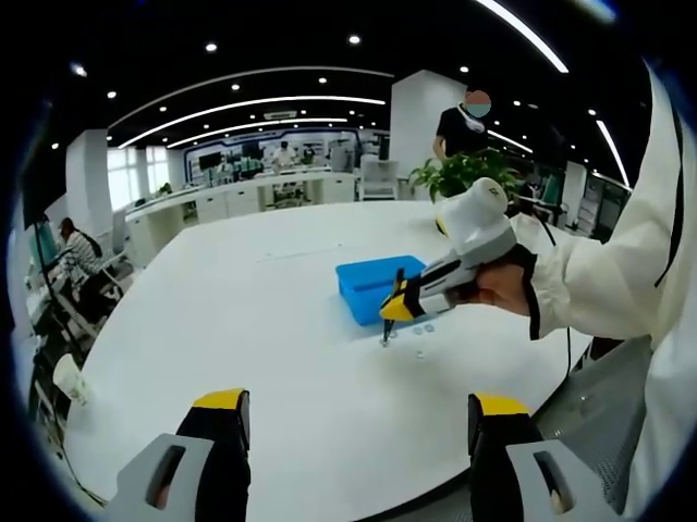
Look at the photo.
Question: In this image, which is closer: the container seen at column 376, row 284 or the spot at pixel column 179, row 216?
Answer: container seen at column 376, row 284

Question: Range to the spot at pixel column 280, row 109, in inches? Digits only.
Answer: 160.8

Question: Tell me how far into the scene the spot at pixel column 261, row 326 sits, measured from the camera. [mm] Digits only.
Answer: 349

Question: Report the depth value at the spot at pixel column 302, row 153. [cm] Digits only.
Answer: 475.9

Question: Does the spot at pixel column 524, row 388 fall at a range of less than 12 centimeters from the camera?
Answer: No.

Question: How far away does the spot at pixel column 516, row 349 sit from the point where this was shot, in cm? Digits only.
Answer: 30.5

